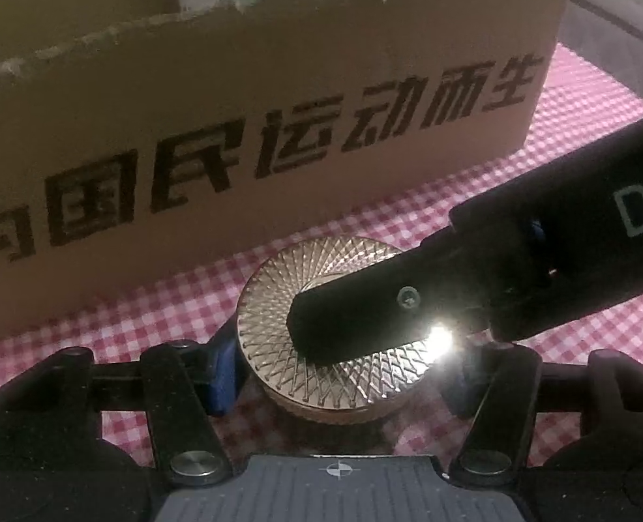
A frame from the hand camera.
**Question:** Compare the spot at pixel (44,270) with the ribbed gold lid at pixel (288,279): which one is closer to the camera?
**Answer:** ribbed gold lid at pixel (288,279)

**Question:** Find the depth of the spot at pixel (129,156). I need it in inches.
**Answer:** 5.9

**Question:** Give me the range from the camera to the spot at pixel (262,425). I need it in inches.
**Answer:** 6.4

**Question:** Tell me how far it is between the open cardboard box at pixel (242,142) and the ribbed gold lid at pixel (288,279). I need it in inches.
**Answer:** 2.4

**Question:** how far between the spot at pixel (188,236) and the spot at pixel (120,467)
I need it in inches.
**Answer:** 5.3

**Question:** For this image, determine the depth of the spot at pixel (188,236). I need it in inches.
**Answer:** 7.5

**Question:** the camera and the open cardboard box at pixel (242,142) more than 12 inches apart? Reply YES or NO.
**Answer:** NO

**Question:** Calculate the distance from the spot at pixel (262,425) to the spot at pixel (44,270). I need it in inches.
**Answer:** 3.8

